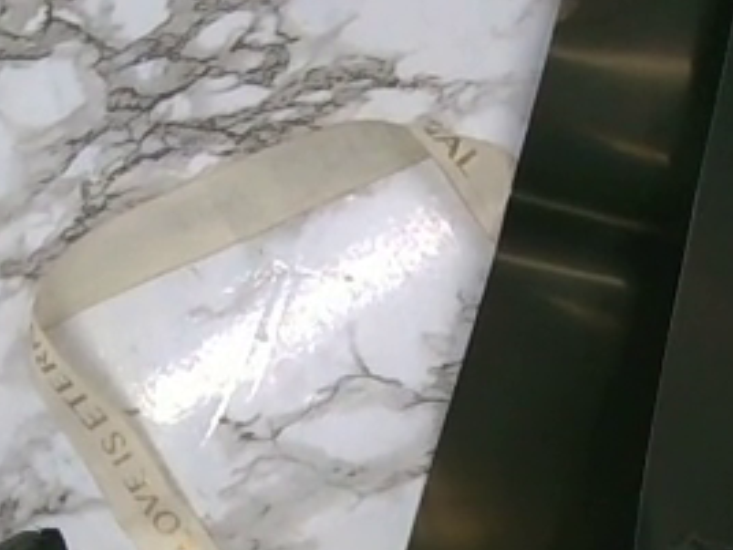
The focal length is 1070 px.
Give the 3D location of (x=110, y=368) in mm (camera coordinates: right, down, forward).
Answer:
(-91, 34, 384)

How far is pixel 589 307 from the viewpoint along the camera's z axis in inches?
14.39

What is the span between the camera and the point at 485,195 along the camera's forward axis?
37.2 cm

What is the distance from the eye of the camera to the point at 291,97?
381 millimetres

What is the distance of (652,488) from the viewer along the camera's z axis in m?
0.361

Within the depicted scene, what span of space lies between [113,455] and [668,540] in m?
0.198

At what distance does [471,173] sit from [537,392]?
0.078 meters

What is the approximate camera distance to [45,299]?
387mm

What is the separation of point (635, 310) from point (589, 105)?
0.070m

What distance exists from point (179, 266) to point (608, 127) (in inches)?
6.10

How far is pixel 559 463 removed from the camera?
0.365 metres

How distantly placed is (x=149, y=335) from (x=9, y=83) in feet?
0.330

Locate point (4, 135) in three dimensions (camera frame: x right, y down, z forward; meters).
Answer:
(-0.127, -0.048, 0.391)

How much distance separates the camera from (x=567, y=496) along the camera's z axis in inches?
14.33

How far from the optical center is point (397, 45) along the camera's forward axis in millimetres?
377

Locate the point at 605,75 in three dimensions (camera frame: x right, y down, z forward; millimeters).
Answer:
(80, -66, 367)

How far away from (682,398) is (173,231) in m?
0.186

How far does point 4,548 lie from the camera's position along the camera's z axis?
0.445 feet
